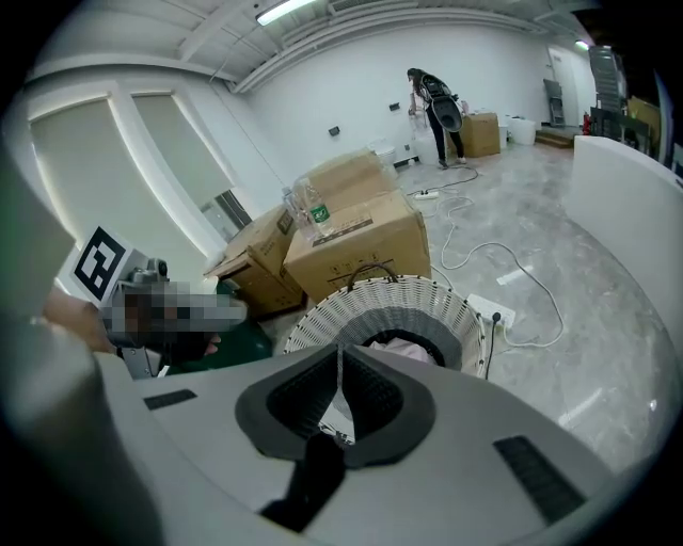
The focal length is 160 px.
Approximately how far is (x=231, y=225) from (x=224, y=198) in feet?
1.126

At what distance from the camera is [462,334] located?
318 millimetres

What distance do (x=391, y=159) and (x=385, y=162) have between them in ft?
0.302

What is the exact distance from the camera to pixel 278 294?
2.943 ft

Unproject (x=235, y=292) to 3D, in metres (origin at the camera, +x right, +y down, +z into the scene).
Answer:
(-0.645, 0.144, 0.853)

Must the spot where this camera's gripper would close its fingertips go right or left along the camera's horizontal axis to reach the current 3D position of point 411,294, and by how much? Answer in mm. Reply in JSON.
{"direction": "right", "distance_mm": 191}

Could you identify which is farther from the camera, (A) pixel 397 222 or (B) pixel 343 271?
(B) pixel 343 271

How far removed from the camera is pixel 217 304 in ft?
0.416

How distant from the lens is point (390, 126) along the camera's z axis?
2.196 m

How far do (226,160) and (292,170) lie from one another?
1542 mm

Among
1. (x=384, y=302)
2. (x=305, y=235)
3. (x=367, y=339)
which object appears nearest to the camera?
(x=384, y=302)

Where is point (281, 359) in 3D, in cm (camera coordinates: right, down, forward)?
(-3.3, 4.8, 7.5)

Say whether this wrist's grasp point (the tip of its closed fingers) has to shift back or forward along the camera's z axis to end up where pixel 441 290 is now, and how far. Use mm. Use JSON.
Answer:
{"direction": "forward", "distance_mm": 236}

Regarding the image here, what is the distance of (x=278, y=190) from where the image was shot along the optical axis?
88.12 inches

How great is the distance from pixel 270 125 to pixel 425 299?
3.552 m

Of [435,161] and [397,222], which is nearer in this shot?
[397,222]

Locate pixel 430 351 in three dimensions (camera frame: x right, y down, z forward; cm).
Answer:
(30.3, 28.9, 48.7)

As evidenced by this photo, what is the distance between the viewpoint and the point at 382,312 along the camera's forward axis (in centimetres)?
51.4

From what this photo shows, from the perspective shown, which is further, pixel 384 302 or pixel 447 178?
pixel 447 178

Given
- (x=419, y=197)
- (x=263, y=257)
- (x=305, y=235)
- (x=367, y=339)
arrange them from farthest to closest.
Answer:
(x=419, y=197) → (x=263, y=257) → (x=305, y=235) → (x=367, y=339)

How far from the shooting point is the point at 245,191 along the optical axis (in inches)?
65.15

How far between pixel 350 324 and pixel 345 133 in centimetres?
313.0

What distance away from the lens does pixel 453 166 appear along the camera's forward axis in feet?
5.788

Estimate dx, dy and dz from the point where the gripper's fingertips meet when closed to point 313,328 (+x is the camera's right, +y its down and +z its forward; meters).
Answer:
(-0.080, 0.122, 0.339)

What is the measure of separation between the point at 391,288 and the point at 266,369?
0.397 meters

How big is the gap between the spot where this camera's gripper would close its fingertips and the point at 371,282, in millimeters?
327

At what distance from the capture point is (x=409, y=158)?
2.507m
